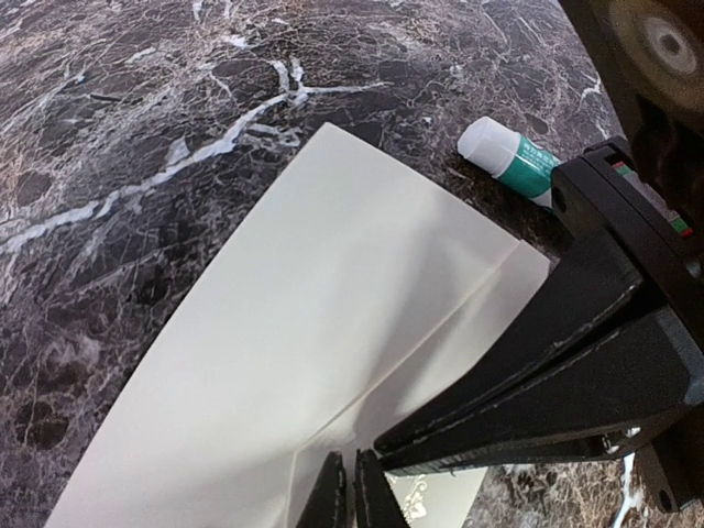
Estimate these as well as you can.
Prompt: Depth check: which is nearer the camera, the surface at [532, 156] or the surface at [87, 222]?
Response: the surface at [87, 222]

Prompt: i need the depth for the surface at [371, 224]
[inches]
Response: around 5.2 inches

Prompt: The surface at [56, 48] from the surface at [371, 224], distance? [inches]
Response: around 7.2 inches

Prompt: distance from camera to the surface at [161, 341]? [inches]
Response: around 3.9 inches

